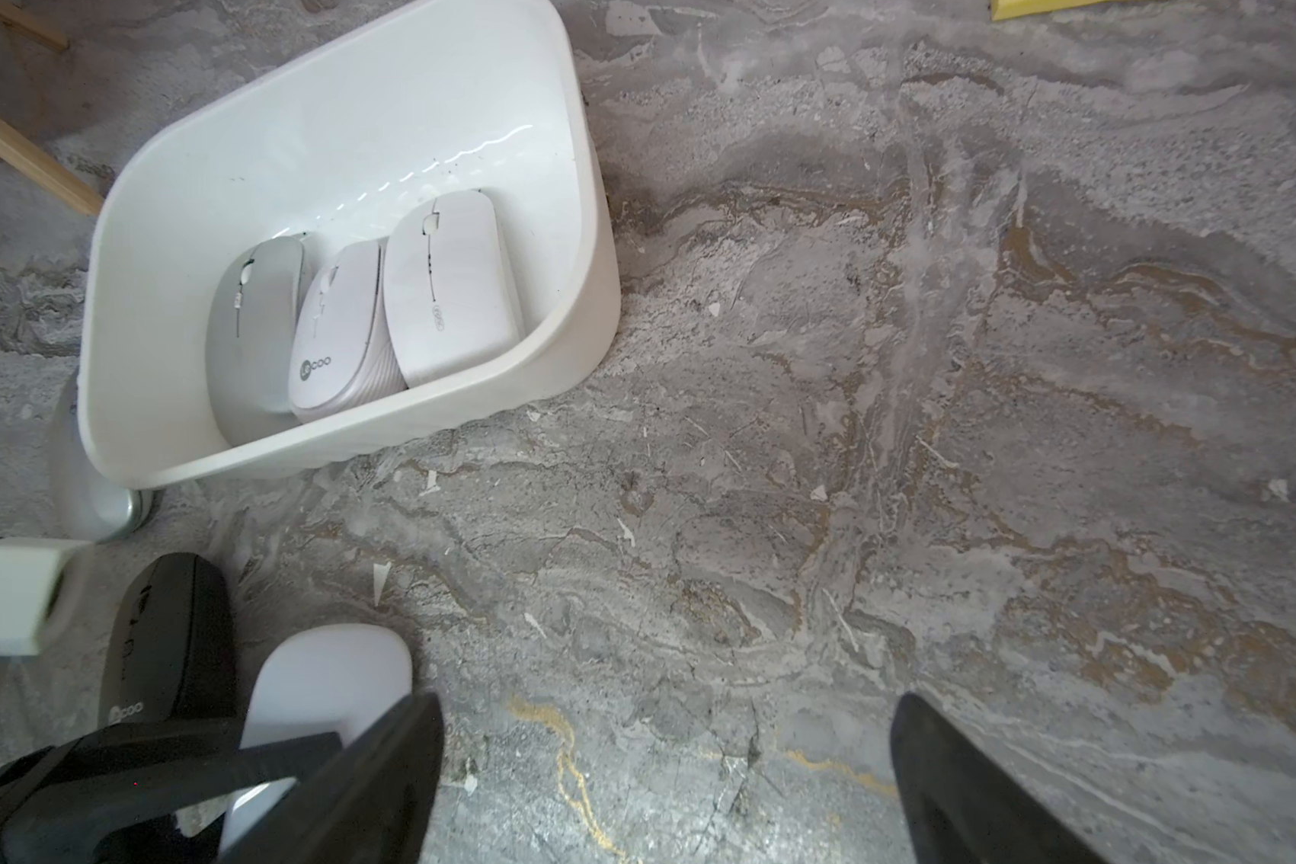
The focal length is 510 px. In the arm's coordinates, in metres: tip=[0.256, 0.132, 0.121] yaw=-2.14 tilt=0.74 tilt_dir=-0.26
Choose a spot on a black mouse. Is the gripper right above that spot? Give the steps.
Black mouse: at (171, 643)
Where the gripper would land: (746, 637)
Gap right in the image: about -0.264 m
Gap up in the image: about -0.011 m
Image right, in the arm's axes = (cos(yaw), sin(yaw)) = (cos(-2.14), sin(-2.14)) = (-0.539, -0.842)
Image up, in the arm's axes = (-sin(yaw), cos(yaw)) = (0.842, -0.539)
Move = gap right * image right + gap up * image up = -0.264 * (-0.539, -0.842) + (-0.011) * (0.842, -0.539) = (0.133, 0.228) m
New position = tip + move = (0.256, 0.132) + (0.133, 0.228) = (0.389, 0.360) m
Distance to move = sqrt(0.133^2 + 0.228^2) = 0.264 m
Lined up (within 0.02 m)? 0.264 >= 0.02, so no
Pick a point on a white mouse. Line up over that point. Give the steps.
White mouse: at (327, 673)
Where the gripper would land: (746, 637)
Gap right in the image: about -0.177 m
Gap up in the image: about -0.019 m
Image right, in the arm's axes = (cos(yaw), sin(yaw)) = (cos(-2.14), sin(-2.14)) = (-0.539, -0.842)
Image up, in the arm's axes = (-sin(yaw), cos(yaw)) = (0.842, -0.539)
Move = gap right * image right + gap up * image up = -0.177 * (-0.539, -0.842) + (-0.019) * (0.842, -0.539) = (0.079, 0.159) m
New position = tip + move = (0.256, 0.132) + (0.079, 0.159) = (0.335, 0.291) m
Distance to move = sqrt(0.079^2 + 0.159^2) = 0.178 m
Lined up already (within 0.02 m)? 0.178 >= 0.02, so no
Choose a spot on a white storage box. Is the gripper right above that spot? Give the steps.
White storage box: at (319, 136)
Where the gripper would land: (746, 637)
Gap right in the image: about -0.202 m
Gap up in the image: about 0.219 m
Image right, in the arm's axes = (cos(yaw), sin(yaw)) = (cos(-2.14), sin(-2.14)) = (-0.539, -0.842)
Image up, in the arm's axes = (-sin(yaw), cos(yaw)) = (0.842, -0.539)
Move = gap right * image right + gap up * image up = -0.202 * (-0.539, -0.842) + 0.219 * (0.842, -0.539) = (0.293, 0.052) m
New position = tip + move = (0.256, 0.132) + (0.293, 0.052) = (0.549, 0.184) m
Distance to move = sqrt(0.293^2 + 0.052^2) = 0.298 m
Lined up (within 0.02 m)? 0.298 >= 0.02, so no
